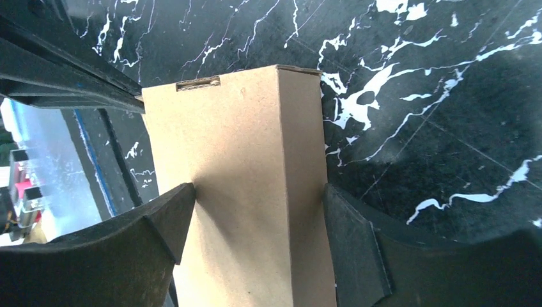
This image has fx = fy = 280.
Question: my fingertips and the brown cardboard paper box at pixel (x=236, y=129): how far apart? [cm] No need to be exact. Say it as you would aloud.
Answer: four centimetres

